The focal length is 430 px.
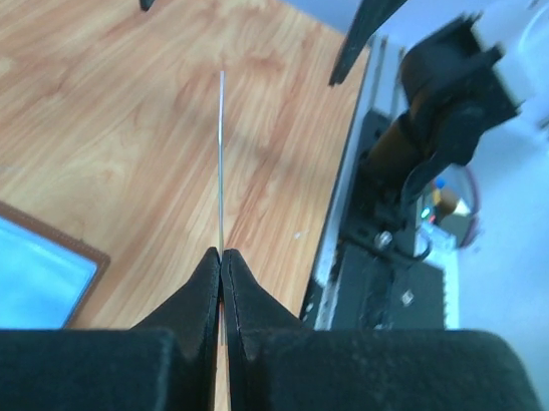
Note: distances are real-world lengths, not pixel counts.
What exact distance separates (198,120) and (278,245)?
136mm

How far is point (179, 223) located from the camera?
1.029ft

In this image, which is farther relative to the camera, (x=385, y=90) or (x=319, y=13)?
(x=319, y=13)

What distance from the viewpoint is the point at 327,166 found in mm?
423

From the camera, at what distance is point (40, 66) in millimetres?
343

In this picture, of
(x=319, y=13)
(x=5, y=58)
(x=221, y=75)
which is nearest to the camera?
(x=5, y=58)

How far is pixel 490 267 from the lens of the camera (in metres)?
0.437

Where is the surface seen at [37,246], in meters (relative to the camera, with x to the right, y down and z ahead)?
(-0.143, 0.025, 0.248)

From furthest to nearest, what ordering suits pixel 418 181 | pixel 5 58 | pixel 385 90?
1. pixel 385 90
2. pixel 418 181
3. pixel 5 58

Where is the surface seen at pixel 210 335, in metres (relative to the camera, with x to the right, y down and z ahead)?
(-0.012, 0.024, 0.078)

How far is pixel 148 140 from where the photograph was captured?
34.7cm

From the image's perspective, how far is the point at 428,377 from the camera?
34 mm

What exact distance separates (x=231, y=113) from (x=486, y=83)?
0.688ft

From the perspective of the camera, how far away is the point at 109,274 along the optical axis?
26.9 centimetres

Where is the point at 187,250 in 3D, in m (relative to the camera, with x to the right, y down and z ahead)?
(-0.062, 0.032, 0.304)

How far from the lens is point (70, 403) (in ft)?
0.097

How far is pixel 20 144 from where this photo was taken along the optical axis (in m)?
0.293

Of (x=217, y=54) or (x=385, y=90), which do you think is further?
(x=385, y=90)

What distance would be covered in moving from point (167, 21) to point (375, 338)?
485 millimetres

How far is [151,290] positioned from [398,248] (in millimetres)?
219

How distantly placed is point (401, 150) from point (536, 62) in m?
0.114

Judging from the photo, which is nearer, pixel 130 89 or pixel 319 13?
pixel 130 89

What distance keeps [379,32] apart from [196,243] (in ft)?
1.640
